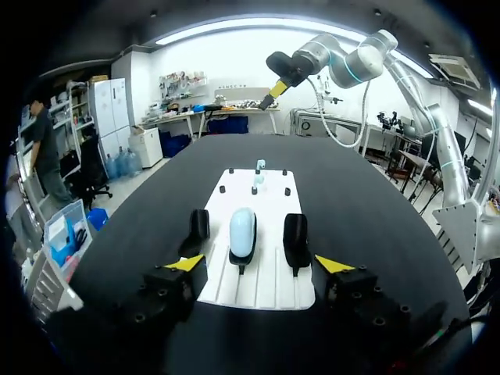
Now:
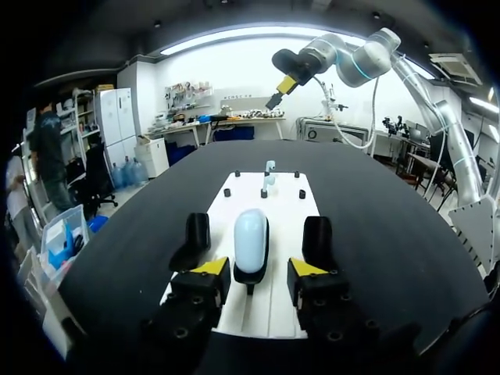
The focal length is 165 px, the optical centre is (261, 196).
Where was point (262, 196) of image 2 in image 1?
[253, 193]
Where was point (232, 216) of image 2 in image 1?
[226, 211]
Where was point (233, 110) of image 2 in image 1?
[228, 100]
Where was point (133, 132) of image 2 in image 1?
[127, 122]
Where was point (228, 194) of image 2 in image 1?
[223, 191]
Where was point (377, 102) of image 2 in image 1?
[373, 97]
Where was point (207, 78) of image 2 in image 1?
[202, 68]
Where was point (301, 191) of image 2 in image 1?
[287, 189]
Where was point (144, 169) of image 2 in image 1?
[138, 159]
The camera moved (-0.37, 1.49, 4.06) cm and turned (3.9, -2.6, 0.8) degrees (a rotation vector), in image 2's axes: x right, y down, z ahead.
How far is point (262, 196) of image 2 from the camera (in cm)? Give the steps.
Match in image 1: (253, 193)
Lens distortion: small
Without the rotation = (253, 193) rotated by (-3.9, 2.6, -0.8) degrees = (261, 204)
Disparity in y = 204 - 196 = 8 px, too small to triangulate
Depth ≈ 25.7 cm
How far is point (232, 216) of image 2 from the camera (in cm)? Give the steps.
Match in image 1: (226, 211)
Lens distortion: small
Without the rotation = (226, 211) rotated by (-3.9, 2.6, -0.8) degrees = (234, 223)
Disparity in y = 223 - 216 = 7 px, too small to triangulate
Depth ≈ 22.2 cm
